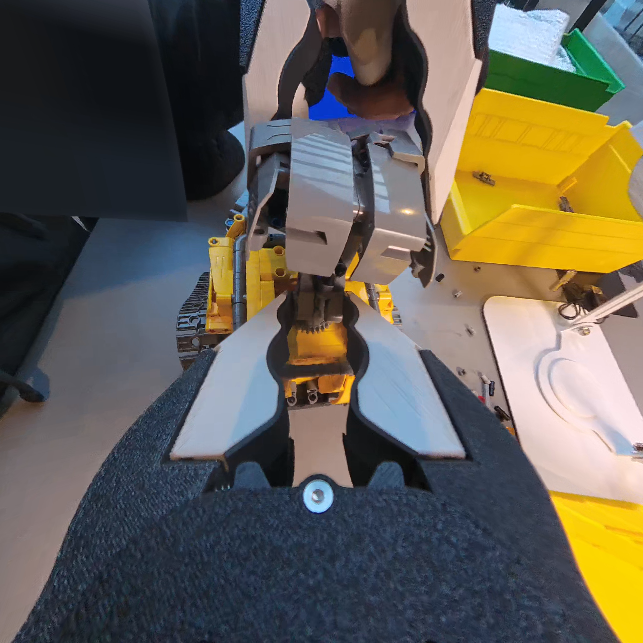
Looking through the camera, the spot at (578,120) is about 38.5 centimeters away.
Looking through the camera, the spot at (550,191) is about 46.2 centimeters away.
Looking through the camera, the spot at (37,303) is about 22.3 centimeters away.
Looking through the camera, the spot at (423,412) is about 7.2 centimeters away.
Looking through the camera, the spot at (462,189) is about 42.0 centimeters away.
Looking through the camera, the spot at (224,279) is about 16.3 centimeters away.
